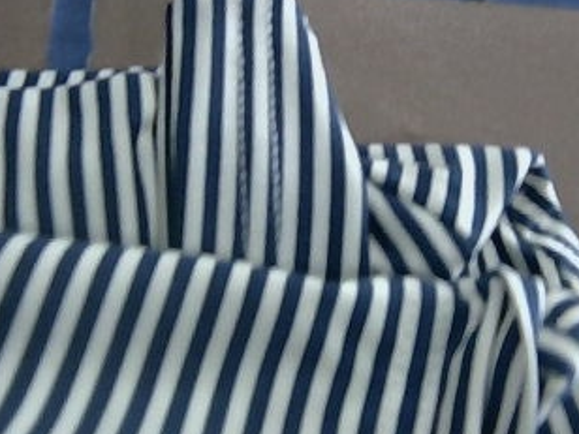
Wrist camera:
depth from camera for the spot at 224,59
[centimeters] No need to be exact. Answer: 18 cm
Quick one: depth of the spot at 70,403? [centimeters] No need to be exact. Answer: 16 cm
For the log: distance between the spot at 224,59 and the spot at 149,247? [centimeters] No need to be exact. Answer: 4 cm
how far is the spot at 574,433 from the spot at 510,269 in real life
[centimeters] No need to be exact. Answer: 3 cm
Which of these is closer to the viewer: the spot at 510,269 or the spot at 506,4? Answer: the spot at 510,269
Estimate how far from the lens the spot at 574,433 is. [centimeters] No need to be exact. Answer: 17 cm
